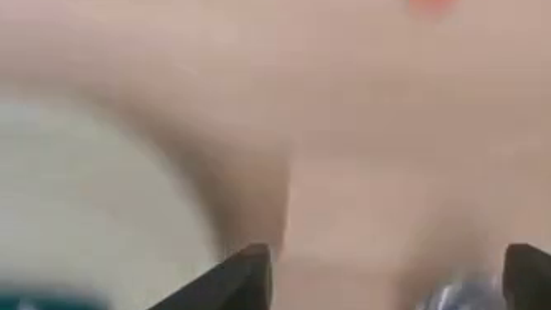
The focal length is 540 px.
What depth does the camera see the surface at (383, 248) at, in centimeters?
20.6 centimeters.

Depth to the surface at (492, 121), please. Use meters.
It's about 0.192 meters away.

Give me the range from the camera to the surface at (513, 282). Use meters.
Its depth is about 0.092 meters.

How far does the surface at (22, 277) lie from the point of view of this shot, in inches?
Somewhere near 8.7 inches.

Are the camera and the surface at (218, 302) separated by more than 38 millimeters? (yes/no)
yes

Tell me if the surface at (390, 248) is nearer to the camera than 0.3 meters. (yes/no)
yes

